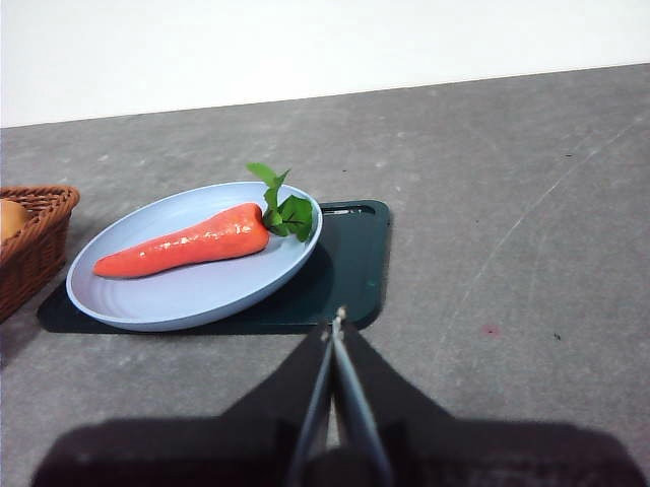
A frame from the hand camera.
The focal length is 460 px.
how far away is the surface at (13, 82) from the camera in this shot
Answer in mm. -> The estimated depth of the surface at (13, 82) from the camera is 858 mm.
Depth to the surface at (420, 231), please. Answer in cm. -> The surface at (420, 231) has a depth from the camera of 38.9 cm.
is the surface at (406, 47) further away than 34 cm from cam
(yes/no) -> Yes.
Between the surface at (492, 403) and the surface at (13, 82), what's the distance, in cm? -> Straight-line distance, the surface at (492, 403) to the surface at (13, 82): 99.6 cm.
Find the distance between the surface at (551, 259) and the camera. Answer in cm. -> The distance between the lens and the surface at (551, 259) is 33.3 cm.
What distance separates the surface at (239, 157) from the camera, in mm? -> From the viewpoint of this photo, the surface at (239, 157) is 598 mm away.
